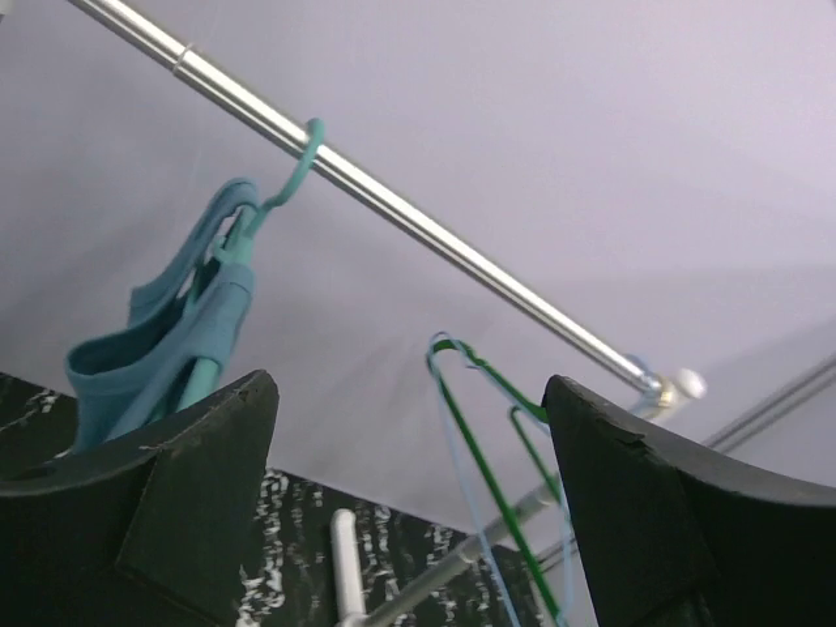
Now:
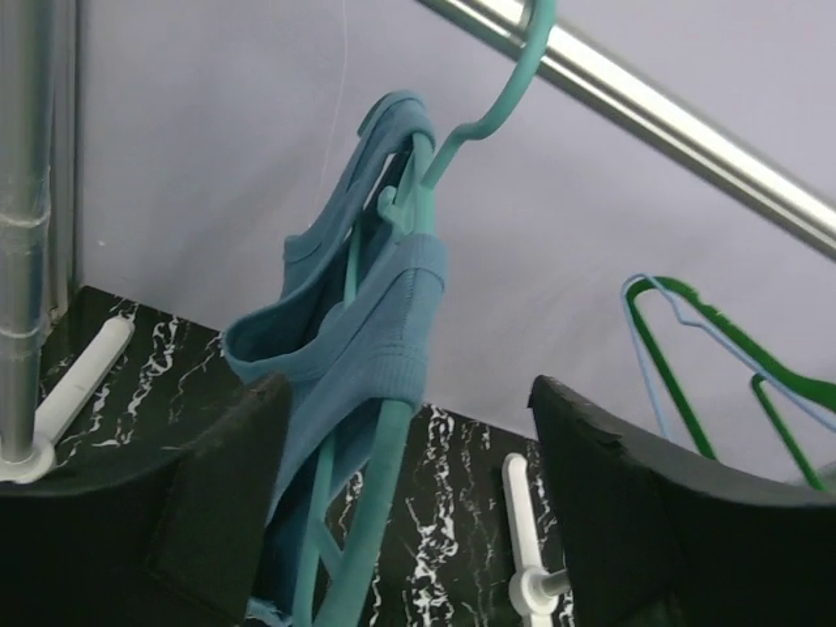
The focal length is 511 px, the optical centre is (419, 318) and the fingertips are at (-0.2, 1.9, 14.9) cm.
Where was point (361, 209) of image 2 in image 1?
[201, 256]
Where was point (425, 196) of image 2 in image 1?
[245, 243]
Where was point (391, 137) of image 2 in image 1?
[227, 206]
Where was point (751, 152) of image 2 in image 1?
[473, 248]
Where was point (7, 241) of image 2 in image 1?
out of view
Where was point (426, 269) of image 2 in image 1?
[238, 284]
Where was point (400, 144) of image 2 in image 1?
[233, 211]
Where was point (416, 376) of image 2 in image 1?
[223, 346]
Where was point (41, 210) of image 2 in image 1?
out of view
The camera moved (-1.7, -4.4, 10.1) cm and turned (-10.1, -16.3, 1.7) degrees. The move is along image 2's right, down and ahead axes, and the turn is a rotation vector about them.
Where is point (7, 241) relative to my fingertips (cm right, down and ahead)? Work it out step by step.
In image 1: out of view, so can't triangulate
Depth ≈ 25.9 cm
Right of the camera ≈ -21.2 cm
Down from the camera ≈ -4.0 cm
From the fingertips = (right, down, depth) − fingertips = (-21.2, -4.0, 25.9) − (-0.2, 1.9, 14.9) = (-21.0, -5.9, 11.0) cm
Is that point where the fingertips would close? no
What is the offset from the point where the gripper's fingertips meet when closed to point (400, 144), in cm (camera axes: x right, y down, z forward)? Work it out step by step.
In image 1: (233, 211)
Lens distortion: small, but the parallax is too slight for a reliable depth
Depth ≈ 26.8 cm
Right of the camera = (x − centre x) × depth ÷ focal length = (400 − 419) × 26.8 ÷ 511 = -1.0 cm
Down from the camera = (y − centre y) × depth ÷ focal length = (144 − 318) × 26.8 ÷ 511 = -9.1 cm
From the fingertips = (right, down, depth) − fingertips = (-1.0, -9.1, 26.8) − (-0.2, 1.9, 14.9) = (-0.8, -11.0, 11.9) cm
Is that point where the fingertips would close? no
